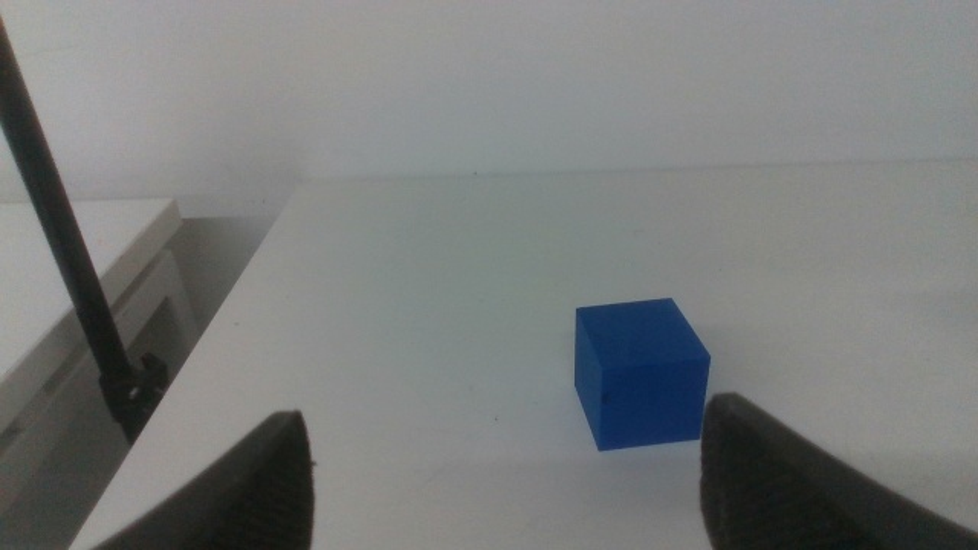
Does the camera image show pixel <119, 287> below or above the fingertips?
Above.

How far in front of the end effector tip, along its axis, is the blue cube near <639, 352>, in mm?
177 millimeters.

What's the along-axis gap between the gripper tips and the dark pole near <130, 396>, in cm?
31.9 centimeters.

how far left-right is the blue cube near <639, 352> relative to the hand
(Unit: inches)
2.5 inches to the right.

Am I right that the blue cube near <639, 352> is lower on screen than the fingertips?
No.

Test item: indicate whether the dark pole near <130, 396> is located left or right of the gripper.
Left.

